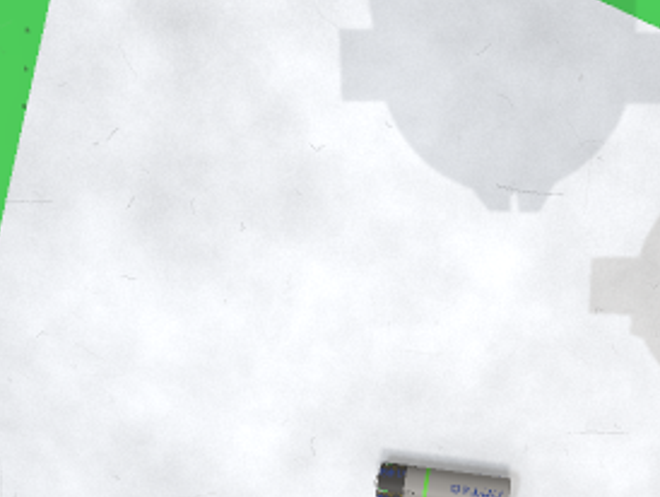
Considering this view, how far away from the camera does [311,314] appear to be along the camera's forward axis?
260mm

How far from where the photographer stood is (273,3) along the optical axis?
25.4cm

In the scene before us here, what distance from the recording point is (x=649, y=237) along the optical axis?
23.0 cm

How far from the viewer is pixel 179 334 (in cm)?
27.2

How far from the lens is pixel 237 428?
0.888 feet

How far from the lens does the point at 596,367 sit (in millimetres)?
237

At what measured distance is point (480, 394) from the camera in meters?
0.248

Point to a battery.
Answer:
[442, 488]

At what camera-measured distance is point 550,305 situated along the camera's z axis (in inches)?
9.43
